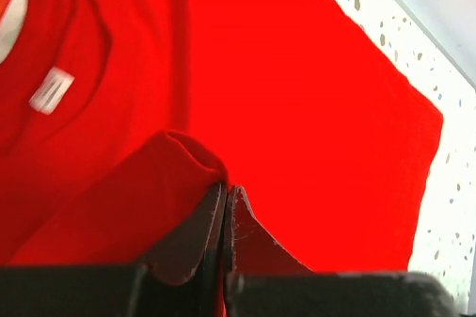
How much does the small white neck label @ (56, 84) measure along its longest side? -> 2.9 cm
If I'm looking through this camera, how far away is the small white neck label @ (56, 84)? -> 22.5 cm
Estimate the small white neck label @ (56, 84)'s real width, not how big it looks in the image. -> 1.4 cm
